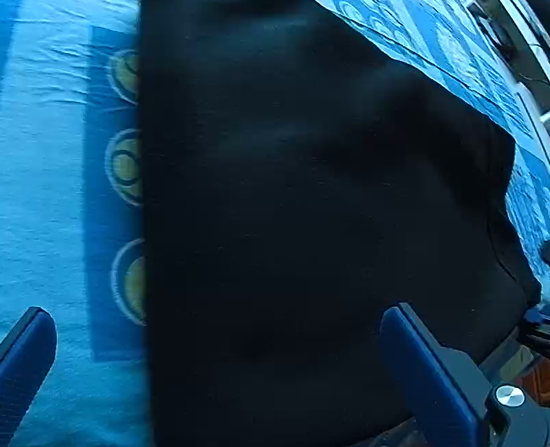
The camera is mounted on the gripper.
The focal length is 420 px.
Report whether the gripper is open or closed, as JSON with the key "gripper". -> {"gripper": "open"}
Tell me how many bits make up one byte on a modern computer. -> Eight bits
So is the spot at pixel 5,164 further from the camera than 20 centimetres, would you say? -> No.
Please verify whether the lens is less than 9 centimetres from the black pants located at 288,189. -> No.
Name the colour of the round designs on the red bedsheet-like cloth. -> The patterned cloth is blue rather than red, and its round designs are yellowish.
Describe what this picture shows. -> A dark garment or piece of fabric lies spread over a blue patterned cloth, with two blue-and-black gripper fingers reaching in from the bottom of the view.
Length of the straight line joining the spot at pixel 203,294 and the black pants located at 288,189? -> Approx. 6.4 centimetres.
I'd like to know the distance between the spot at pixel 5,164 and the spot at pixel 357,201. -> Approx. 16.6 centimetres.
